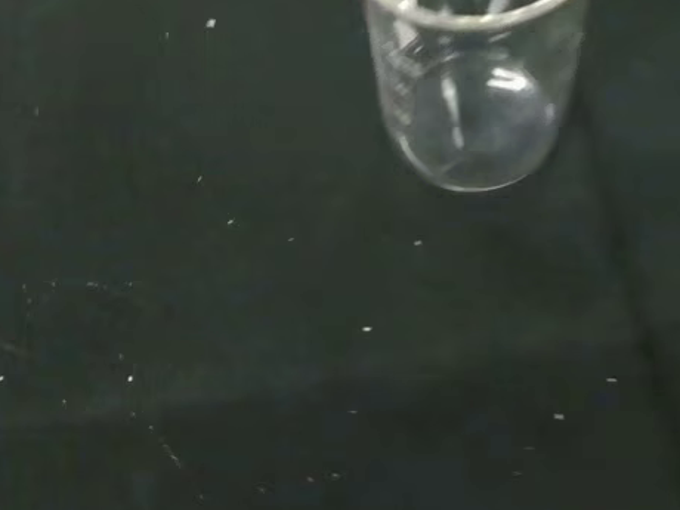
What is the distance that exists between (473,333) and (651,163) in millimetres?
88

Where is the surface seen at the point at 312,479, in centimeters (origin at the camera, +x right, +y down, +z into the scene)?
(-0.9, 7.2, 28.5)

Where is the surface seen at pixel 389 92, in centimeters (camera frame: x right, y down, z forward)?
(1.6, -5.3, 29.7)

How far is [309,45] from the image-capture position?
35.0cm

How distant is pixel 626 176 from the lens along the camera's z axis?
31.2 centimetres

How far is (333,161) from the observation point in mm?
329

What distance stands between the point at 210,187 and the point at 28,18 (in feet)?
0.365

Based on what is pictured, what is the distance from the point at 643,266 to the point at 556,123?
57mm

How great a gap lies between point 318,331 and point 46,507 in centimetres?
10.3

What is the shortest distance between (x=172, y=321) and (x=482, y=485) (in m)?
0.118

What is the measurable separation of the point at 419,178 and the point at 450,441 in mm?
95

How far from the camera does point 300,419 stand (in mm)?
293

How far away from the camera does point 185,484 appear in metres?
0.289

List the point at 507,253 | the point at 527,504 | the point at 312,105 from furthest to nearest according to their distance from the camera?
1. the point at 312,105
2. the point at 507,253
3. the point at 527,504

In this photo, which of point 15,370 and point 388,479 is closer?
point 388,479

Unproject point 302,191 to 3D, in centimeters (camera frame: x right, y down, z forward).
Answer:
(-1.4, -2.3, 32.6)

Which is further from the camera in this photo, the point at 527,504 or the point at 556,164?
the point at 556,164

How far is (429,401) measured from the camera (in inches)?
11.40

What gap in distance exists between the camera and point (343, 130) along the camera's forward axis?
33.4cm

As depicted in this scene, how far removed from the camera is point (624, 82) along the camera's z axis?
32.7 centimetres

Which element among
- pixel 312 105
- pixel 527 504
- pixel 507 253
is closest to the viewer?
pixel 527 504

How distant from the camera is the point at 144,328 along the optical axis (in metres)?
0.313
